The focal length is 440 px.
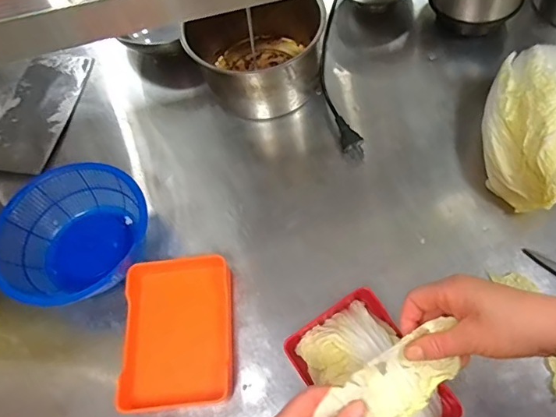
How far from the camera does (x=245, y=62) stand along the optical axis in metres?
0.716

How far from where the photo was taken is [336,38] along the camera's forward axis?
73.4 centimetres

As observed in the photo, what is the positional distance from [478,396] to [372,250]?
20.3 centimetres

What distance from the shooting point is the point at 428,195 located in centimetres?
56.7

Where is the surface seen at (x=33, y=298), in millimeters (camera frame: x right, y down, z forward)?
(-263, 98, 494)

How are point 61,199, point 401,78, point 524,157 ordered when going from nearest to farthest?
point 524,157 < point 61,199 < point 401,78

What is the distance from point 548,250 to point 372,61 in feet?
1.280

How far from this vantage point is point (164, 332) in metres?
0.502

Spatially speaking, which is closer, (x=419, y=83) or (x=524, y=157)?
(x=524, y=157)

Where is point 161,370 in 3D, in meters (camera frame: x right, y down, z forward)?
(-0.127, 0.179, 0.488)

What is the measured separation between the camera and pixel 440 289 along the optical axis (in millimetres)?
349

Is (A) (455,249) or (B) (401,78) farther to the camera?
(B) (401,78)

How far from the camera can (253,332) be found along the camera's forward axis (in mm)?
511

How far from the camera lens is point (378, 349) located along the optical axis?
1.429 ft

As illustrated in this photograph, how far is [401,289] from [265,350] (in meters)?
0.175

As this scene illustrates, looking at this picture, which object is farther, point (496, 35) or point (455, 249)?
point (496, 35)

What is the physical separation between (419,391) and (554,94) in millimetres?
387

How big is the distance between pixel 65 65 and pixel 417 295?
0.685 meters

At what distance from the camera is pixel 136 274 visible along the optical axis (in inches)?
20.86

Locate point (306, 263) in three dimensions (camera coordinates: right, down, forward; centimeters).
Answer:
(3.7, 7.0, 55.2)

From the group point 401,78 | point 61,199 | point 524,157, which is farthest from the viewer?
point 401,78

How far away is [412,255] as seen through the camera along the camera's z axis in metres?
0.532

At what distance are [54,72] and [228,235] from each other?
435 mm
